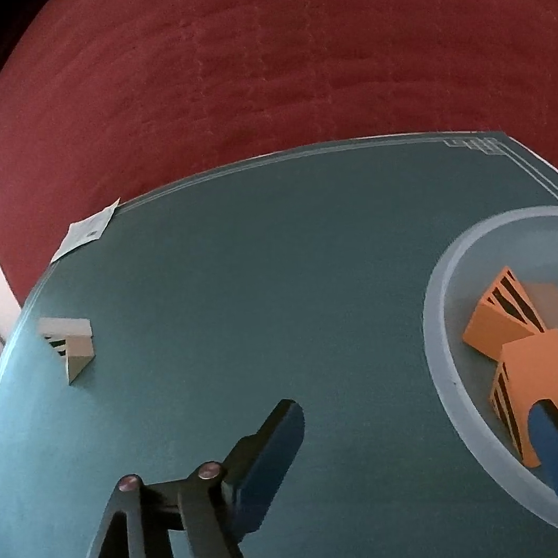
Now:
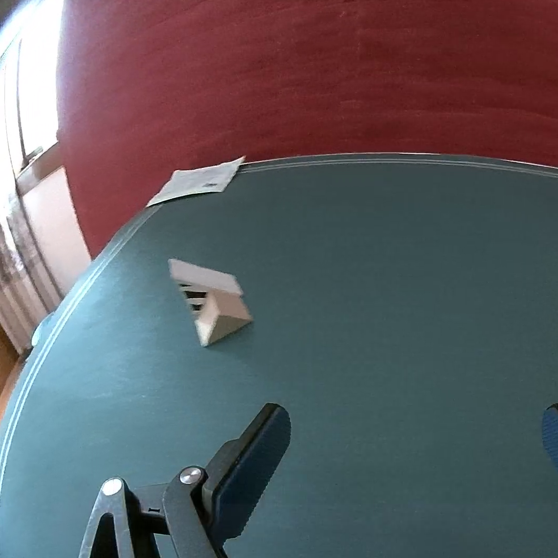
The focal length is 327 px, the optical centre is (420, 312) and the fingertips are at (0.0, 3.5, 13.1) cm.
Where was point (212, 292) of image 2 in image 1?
[68, 338]
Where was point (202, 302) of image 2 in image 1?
[64, 348]
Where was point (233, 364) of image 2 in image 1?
[83, 395]
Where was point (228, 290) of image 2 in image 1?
[82, 333]
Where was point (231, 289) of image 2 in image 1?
[85, 331]
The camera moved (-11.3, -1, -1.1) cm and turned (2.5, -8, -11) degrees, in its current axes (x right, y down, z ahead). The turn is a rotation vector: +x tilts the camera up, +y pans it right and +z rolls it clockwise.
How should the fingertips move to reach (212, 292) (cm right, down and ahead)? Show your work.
Same point in image 1: (68, 338)
Lens distortion: too large to triangulate
Depth by eye ~ 18.0 cm
Right of the camera ~ -13.4 cm
Down from the camera ~ -1.3 cm
Offset = (right, down, depth) - fingertips = (-13.4, -1.3, 18.0) - (0.0, 3.5, 13.1) = (-13.4, -4.8, 4.9) cm
Is that point where the fingertips would close? no
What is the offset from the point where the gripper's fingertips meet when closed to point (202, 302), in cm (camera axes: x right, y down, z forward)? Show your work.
Same point in image 1: (64, 348)
Lens distortion: too large to triangulate
Depth by eye ~ 17.9 cm
Right of the camera ~ -14.3 cm
Down from the camera ~ -0.7 cm
Offset = (right, down, depth) - fingertips = (-14.3, -0.7, 17.9) - (0.0, 3.5, 13.1) = (-14.3, -4.2, 4.8) cm
Is that point where the fingertips would close? no
